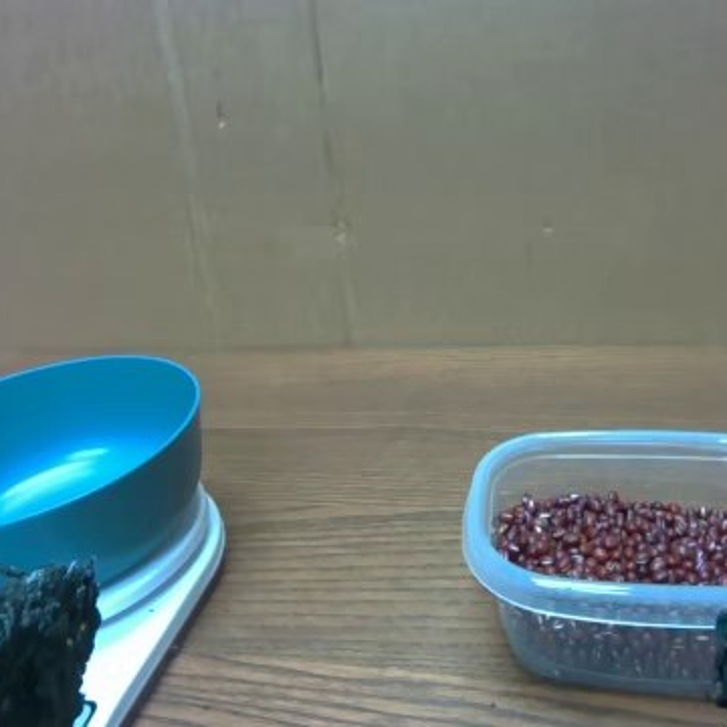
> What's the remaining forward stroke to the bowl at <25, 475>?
10.0 inches
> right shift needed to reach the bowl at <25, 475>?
Nope
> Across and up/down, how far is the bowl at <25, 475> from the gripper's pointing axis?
Left by 9.4 inches and down by 6.1 inches
